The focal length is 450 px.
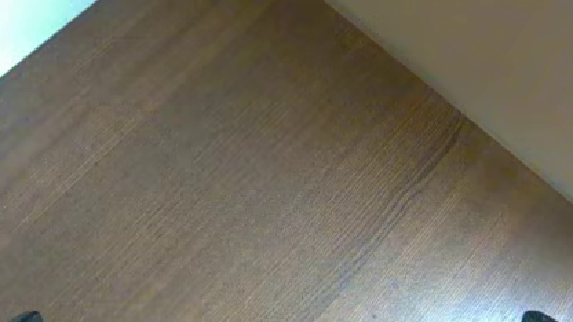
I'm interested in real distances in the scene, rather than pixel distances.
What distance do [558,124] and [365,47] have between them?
22.1cm

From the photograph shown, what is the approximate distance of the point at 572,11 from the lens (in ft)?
1.106

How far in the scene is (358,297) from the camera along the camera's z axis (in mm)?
443

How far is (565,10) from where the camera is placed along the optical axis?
1.117ft

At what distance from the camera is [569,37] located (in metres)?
0.354

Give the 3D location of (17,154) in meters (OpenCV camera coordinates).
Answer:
(-0.279, -0.006, 0.461)

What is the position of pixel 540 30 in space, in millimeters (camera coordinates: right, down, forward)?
(210, -107, 368)

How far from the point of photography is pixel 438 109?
51.3cm

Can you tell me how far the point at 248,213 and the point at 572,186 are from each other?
13.61 inches

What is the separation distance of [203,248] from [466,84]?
0.325 meters

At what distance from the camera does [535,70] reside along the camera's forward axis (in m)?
0.401

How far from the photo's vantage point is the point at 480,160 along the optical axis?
1.633 ft

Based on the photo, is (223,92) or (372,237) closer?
(372,237)

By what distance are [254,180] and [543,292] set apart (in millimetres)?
323

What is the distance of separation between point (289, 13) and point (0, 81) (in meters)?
0.332

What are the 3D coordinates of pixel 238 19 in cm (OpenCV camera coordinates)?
(-5.6, -16.6, 53.0)

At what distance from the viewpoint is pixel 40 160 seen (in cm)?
46.2

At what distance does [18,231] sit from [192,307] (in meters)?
0.189

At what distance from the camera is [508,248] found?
0.469 meters

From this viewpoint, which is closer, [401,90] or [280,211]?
[280,211]

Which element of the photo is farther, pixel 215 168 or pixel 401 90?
pixel 401 90
